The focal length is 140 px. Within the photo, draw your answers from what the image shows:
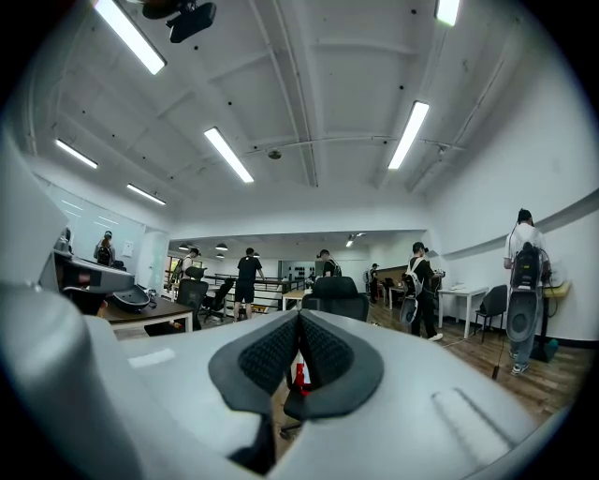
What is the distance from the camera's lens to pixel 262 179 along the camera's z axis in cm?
350.5

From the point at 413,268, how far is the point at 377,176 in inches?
88.62

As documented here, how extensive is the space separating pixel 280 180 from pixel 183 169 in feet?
8.573

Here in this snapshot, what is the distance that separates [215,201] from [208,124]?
2446 millimetres

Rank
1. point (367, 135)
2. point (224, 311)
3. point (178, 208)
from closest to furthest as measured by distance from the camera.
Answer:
point (367, 135) → point (224, 311) → point (178, 208)

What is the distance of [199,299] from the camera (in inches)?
54.66

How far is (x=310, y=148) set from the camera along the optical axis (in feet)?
7.533

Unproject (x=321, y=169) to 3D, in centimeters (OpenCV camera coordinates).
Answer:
(47.0, -154.5, 285.0)

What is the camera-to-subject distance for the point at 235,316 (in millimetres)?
2581

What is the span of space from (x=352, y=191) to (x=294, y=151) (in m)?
1.654

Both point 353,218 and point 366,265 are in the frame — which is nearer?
point 353,218

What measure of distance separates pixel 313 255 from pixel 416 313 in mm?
4000

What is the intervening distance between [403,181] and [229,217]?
15.398 ft

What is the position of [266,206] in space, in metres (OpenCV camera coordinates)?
(-0.862, -0.875, 3.537)

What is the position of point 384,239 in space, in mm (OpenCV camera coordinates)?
(3371, -46, 5162)

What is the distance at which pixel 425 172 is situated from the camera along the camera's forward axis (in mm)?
2230

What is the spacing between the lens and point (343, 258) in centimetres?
538.3

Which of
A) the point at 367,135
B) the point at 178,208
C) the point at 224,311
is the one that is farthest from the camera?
the point at 178,208

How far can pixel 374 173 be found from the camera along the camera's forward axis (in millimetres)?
2947

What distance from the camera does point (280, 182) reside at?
3.630 m

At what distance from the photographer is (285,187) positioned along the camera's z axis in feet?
11.699

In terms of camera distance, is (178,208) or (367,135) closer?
(367,135)
